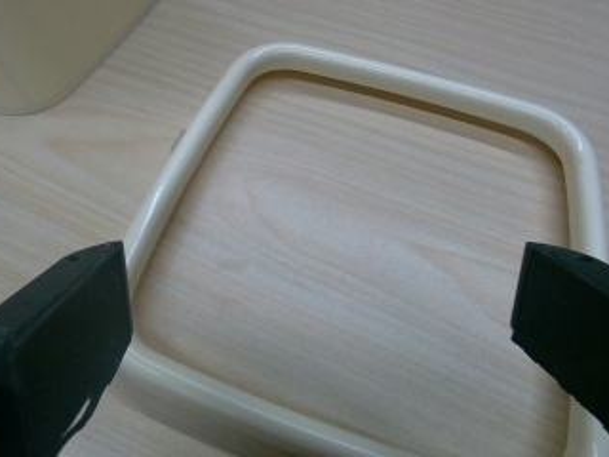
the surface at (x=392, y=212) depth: 17cm.
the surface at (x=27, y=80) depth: 17cm.
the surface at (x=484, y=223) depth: 17cm.
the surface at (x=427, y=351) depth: 14cm.
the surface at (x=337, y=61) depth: 19cm.
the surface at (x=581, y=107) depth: 21cm.
